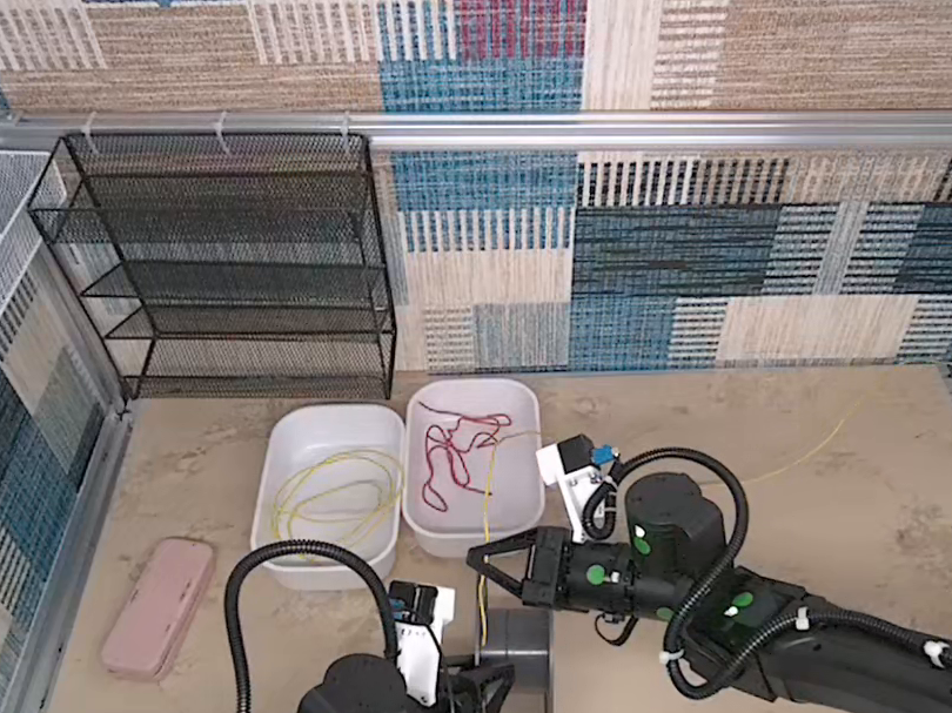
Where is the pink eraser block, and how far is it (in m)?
(147, 637), 0.954 m
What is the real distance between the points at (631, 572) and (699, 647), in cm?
9.2
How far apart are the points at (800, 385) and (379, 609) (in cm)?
80.7
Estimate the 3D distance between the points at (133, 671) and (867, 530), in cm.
84.2
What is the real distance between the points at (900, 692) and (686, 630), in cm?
15.2
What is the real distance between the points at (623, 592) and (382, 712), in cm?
22.6
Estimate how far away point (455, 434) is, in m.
1.164
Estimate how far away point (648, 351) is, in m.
1.263
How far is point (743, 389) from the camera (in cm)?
123.3
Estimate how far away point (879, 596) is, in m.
1.010
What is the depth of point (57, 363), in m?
1.131
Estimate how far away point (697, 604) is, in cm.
65.8
